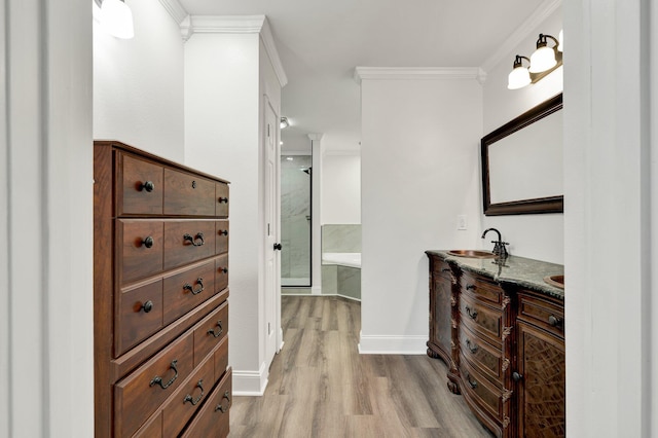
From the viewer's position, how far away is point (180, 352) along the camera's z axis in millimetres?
1106

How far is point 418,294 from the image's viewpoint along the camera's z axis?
282 centimetres

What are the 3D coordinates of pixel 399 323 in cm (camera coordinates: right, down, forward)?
(64, 95, 282)

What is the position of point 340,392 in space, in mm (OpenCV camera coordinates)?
(82, 1202, 2160)

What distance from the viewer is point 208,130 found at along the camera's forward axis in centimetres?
215

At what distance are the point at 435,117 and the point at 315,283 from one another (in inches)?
126

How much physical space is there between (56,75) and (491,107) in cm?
301

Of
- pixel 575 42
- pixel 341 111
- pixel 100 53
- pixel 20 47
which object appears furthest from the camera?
pixel 341 111

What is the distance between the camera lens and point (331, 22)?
2.15 m

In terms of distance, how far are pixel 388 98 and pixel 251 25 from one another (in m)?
1.32

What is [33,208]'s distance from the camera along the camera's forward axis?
36cm

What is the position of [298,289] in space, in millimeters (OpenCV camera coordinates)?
(-502, 1165, 5152)

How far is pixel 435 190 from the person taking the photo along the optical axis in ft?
9.40

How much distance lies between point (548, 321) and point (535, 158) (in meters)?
1.32

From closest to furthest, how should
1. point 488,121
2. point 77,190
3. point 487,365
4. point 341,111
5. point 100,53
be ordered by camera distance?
point 77,190 < point 100,53 < point 487,365 < point 488,121 < point 341,111

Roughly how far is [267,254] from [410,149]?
159cm

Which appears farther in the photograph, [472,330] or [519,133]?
[519,133]

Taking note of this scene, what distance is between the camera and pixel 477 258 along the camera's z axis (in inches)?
87.1

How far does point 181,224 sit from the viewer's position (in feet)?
3.70

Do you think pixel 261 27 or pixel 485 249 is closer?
pixel 261 27

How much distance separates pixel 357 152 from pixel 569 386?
226 inches

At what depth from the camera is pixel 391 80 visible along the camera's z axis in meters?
2.85

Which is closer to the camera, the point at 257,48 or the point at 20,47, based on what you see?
the point at 20,47
